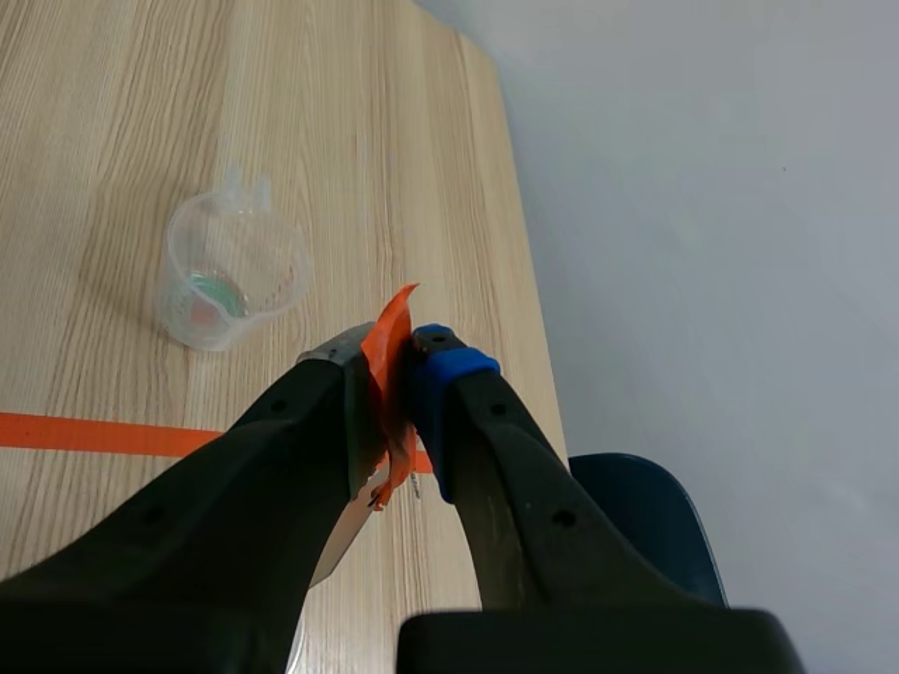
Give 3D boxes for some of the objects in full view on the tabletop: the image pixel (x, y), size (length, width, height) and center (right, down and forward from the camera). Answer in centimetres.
clear plastic cup: [229, 267], [16.8, 9.2, 8.4], [-15.2, -6.9, 41.6] cm

